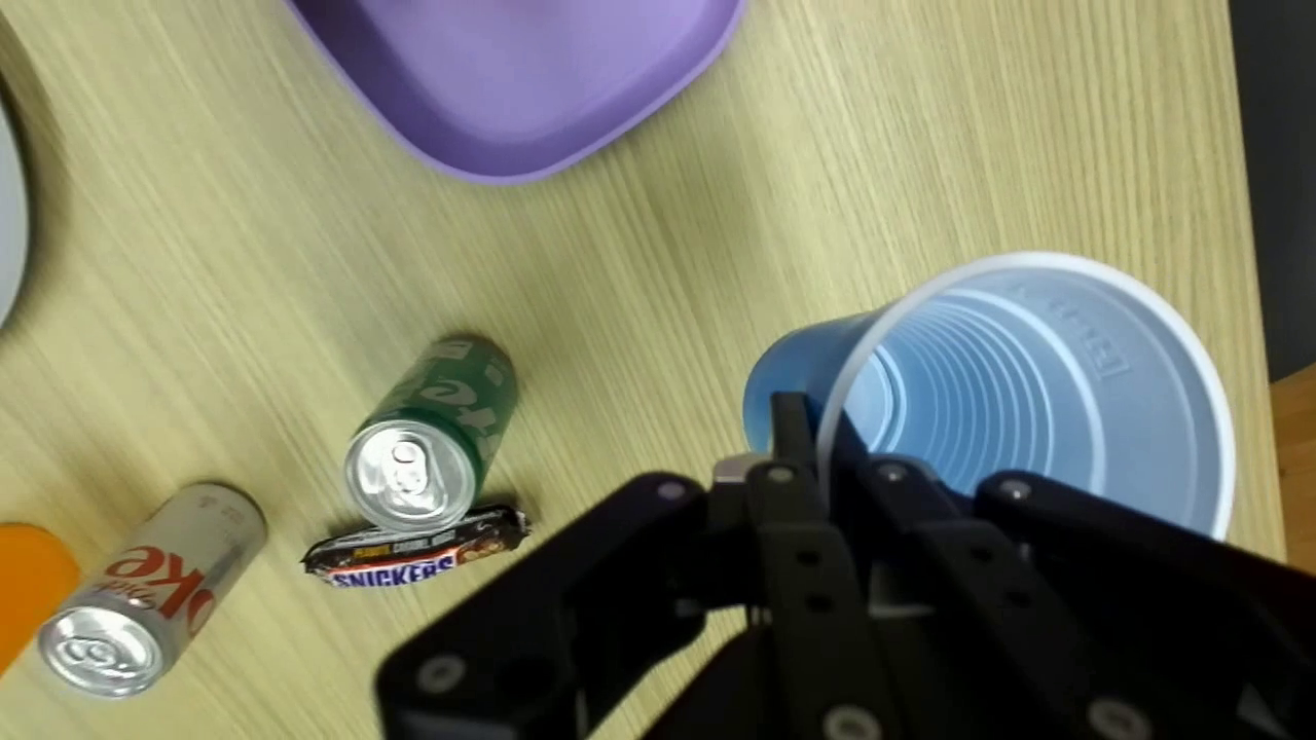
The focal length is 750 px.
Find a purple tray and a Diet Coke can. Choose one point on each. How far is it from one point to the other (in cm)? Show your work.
Purple tray: pixel (505, 83), depth ≈ 34.9 cm
Diet Coke can: pixel (116, 635), depth ≈ 33.9 cm
Difference in the image plane ≈ 30.5 cm
Depth difference = 34.9 − 33.9 = 1.0 cm
Total distance = √(difference in the image plane² + depth difference²) = √(30.5² + 1.0²) = 30.5 cm
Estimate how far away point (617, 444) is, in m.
0.42
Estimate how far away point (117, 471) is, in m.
0.43
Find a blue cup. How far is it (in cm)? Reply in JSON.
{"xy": [1030, 368], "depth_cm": 19.1}
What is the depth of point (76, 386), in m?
0.41
